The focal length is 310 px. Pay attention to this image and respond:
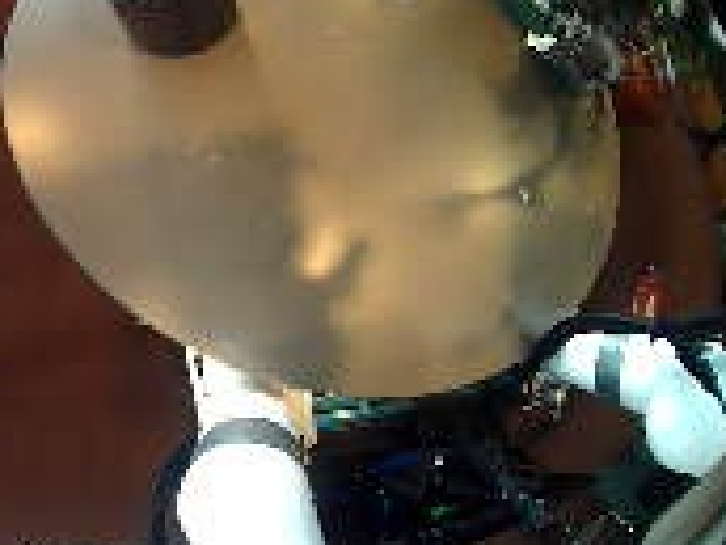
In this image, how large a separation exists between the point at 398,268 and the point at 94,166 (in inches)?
12.22

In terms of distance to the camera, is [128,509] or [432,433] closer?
[432,433]

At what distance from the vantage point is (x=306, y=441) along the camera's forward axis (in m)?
0.354

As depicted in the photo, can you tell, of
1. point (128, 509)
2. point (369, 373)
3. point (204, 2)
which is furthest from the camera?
point (128, 509)

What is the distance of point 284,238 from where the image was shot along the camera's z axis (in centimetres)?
28.0

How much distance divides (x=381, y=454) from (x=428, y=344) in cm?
17.9

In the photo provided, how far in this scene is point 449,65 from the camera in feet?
1.109

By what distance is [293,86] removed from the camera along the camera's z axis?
0.279m

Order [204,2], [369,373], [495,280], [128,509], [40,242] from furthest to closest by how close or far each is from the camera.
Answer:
[128,509]
[40,242]
[495,280]
[369,373]
[204,2]

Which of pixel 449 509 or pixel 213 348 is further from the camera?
pixel 449 509

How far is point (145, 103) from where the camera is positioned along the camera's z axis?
23.0 cm

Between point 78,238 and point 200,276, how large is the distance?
13.0 centimetres

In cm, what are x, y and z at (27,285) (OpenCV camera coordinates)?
(-127.9, 4.1, 76.1)

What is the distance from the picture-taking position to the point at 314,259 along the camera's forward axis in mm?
290

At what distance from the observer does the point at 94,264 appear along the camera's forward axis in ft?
0.715

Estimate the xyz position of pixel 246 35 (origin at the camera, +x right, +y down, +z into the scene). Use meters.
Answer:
(-0.093, -0.242, 0.262)

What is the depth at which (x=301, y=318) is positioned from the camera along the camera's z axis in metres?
0.289

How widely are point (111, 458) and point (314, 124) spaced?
4.783 feet

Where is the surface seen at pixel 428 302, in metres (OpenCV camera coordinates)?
(0.066, 0.029, 0.331)

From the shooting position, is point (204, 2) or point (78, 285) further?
point (78, 285)

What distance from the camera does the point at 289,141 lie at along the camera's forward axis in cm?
27.9

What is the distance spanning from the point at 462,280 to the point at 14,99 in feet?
1.722

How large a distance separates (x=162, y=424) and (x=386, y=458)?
105.2 centimetres
